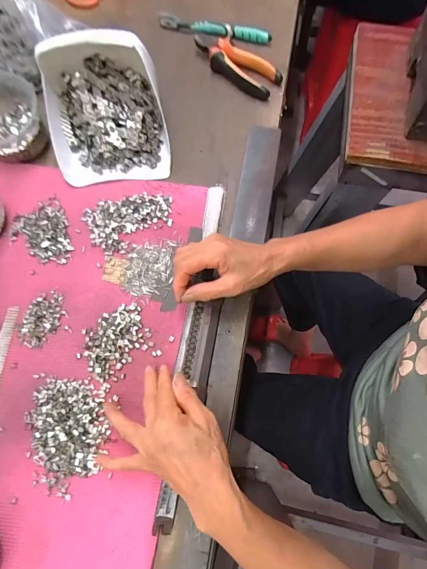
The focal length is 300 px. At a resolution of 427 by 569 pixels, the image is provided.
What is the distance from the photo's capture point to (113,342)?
0.38m

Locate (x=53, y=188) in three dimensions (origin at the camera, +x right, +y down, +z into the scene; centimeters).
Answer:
(-21.5, -12.4, 48.3)

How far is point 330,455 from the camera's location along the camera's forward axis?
1.419 ft

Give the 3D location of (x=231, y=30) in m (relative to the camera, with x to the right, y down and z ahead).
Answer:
(0.038, -0.403, 0.568)

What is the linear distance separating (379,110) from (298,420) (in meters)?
0.56

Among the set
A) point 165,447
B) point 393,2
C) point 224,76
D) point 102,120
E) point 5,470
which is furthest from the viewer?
point 393,2

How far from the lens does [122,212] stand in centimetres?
44.9

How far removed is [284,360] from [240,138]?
745 millimetres

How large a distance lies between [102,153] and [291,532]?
0.53 meters

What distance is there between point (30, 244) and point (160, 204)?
0.18 metres

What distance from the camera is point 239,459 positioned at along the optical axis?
91.5 cm

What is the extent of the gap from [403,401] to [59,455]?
378mm

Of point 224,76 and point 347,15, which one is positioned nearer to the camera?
point 224,76

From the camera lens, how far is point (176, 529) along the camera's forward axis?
12.06 inches

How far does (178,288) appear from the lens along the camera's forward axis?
1.156 ft

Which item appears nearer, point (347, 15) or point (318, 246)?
point (318, 246)

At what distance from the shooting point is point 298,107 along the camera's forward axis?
1.39 metres

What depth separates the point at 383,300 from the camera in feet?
1.69

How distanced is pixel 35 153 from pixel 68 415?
37.2 centimetres

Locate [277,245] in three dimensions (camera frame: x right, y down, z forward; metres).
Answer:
(0.079, -0.042, 0.366)

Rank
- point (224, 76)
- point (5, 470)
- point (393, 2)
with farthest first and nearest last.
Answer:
point (393, 2), point (224, 76), point (5, 470)

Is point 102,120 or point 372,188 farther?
point 372,188

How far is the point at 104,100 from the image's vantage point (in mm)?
482
